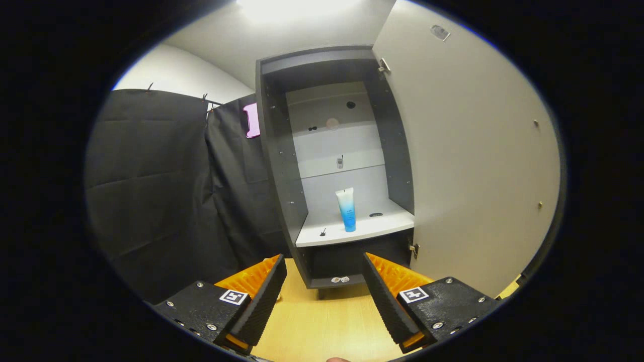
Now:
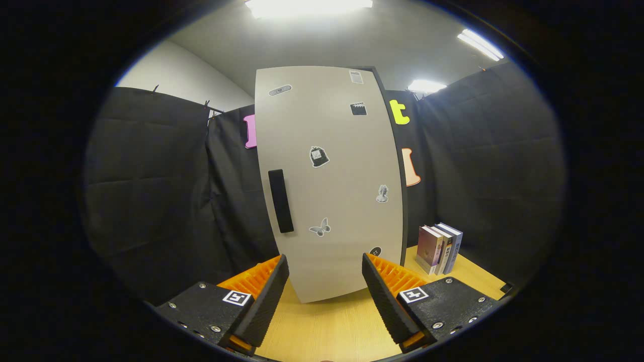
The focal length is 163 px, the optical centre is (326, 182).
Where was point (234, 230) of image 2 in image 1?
[239, 225]
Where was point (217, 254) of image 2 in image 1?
[222, 251]
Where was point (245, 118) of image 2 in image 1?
[245, 108]
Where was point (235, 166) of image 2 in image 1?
[237, 157]
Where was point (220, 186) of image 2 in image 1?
[222, 178]
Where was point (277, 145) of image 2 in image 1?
moved
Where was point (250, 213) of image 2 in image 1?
[255, 206]
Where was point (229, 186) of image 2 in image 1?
[232, 178]
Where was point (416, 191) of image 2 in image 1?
hidden
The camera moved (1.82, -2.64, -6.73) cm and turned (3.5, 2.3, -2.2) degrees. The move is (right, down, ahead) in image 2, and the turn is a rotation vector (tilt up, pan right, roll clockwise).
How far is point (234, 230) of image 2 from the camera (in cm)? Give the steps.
In image 1: (239, 225)
Lens distortion: too large to triangulate
Depth ≈ 85.7 cm
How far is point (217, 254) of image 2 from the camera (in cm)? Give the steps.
In image 1: (222, 251)
Lens distortion: too large to triangulate
Depth ≈ 75.6 cm
